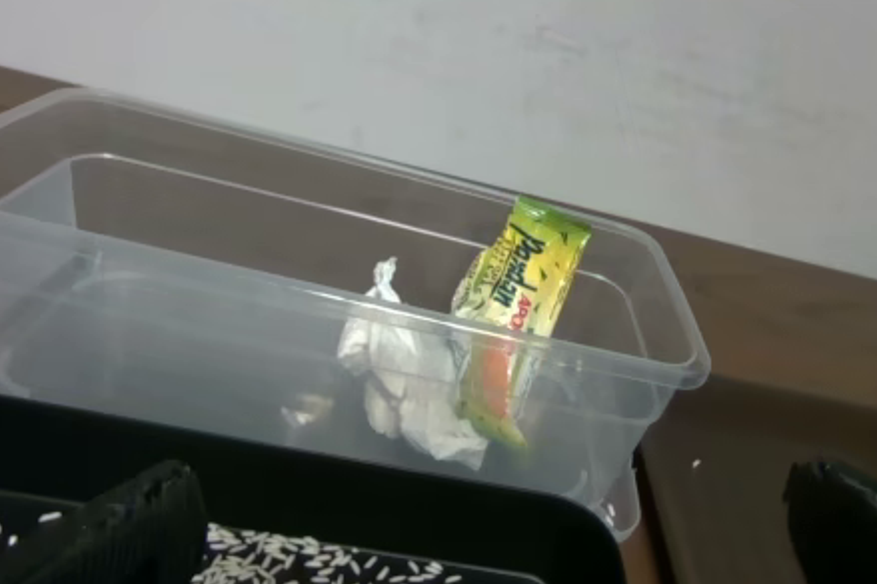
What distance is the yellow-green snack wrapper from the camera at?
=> 34.5 centimeters
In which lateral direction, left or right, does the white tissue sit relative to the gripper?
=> left
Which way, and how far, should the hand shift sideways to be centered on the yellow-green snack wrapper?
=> 1.1 centimeters right
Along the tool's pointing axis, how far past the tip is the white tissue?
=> 13.6 centimeters
